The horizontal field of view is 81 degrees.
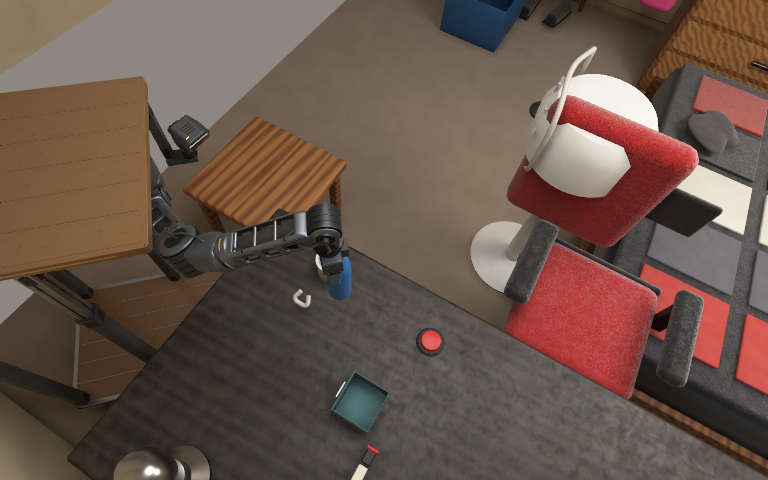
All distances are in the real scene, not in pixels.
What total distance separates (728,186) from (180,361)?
2687mm

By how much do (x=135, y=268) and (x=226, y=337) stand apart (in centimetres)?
123.0

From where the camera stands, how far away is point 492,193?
2846 millimetres

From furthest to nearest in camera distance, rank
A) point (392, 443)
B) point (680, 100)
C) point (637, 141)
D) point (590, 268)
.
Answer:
point (680, 100) → point (590, 268) → point (637, 141) → point (392, 443)

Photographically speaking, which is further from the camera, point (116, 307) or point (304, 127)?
point (304, 127)

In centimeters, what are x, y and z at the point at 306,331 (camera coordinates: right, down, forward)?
(-27.0, 31.8, 156.5)

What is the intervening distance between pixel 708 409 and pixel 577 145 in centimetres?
128.3

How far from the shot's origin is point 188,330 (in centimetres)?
153.9

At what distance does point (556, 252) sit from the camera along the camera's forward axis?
197.2cm

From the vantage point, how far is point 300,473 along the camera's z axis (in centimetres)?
135.4

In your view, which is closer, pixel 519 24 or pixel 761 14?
pixel 761 14

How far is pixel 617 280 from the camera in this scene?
1925 mm

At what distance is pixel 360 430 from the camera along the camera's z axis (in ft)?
4.643

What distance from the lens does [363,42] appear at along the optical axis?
3.459 m

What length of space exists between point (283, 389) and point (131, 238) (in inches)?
27.31

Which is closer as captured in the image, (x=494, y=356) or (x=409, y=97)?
(x=494, y=356)

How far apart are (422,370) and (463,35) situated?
289.1 centimetres

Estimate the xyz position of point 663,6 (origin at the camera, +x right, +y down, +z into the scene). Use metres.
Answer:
(1.811, -1.513, 2.913)

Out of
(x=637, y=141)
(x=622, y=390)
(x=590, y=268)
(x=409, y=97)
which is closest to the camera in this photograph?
(x=637, y=141)

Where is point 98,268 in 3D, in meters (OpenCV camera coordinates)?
(-1.542, 0.154, 2.429)

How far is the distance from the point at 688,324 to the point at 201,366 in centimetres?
174.9

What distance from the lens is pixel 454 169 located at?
114.93 inches

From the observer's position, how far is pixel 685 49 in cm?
304.6
